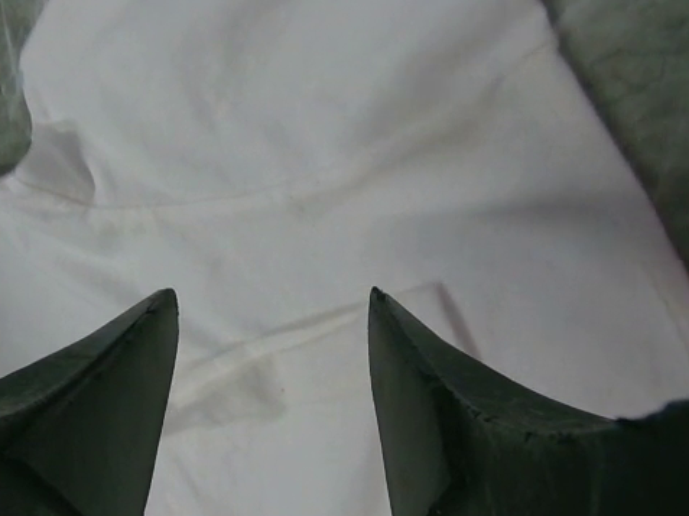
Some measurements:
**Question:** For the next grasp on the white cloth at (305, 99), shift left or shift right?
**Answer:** right

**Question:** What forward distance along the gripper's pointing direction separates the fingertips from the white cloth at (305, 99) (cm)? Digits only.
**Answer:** 8.6

